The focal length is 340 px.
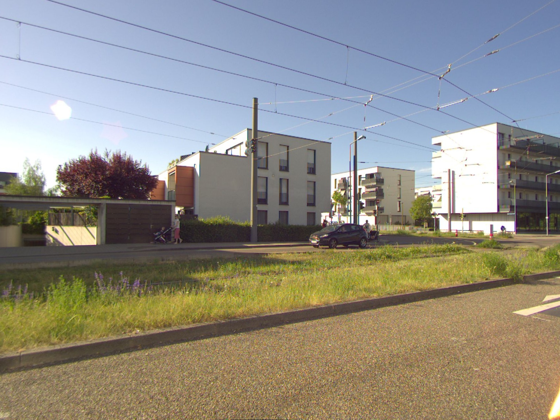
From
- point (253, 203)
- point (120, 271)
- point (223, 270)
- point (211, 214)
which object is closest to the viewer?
point (120, 271)

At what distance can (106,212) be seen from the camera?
19632mm

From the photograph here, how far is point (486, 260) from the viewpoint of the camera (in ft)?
29.0

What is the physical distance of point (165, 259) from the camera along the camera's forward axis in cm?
1196

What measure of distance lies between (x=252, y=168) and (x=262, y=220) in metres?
6.73

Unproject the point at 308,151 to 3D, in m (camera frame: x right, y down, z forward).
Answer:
(2.70, -5.41, 33.24)

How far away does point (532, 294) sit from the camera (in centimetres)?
698

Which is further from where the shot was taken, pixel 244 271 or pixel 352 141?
pixel 352 141

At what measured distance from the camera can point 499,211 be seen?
55.8 meters

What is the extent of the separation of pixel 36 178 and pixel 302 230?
1701 inches

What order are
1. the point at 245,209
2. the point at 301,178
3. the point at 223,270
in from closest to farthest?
the point at 223,270, the point at 245,209, the point at 301,178

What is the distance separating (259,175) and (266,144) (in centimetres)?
273

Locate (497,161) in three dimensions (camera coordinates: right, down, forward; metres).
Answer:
(33.59, -7.20, 55.50)

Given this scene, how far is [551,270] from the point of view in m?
9.87

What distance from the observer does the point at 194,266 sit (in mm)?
10167

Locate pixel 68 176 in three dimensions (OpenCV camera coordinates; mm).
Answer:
(-18125, -2746, 28479)

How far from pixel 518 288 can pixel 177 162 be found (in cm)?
2895

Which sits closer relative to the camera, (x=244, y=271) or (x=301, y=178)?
(x=244, y=271)

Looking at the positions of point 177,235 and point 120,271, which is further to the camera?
point 177,235

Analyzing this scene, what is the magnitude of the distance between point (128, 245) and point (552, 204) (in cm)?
6894

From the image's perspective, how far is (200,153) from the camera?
26.6m

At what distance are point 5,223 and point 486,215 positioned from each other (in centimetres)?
6334

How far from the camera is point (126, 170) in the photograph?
27.6m
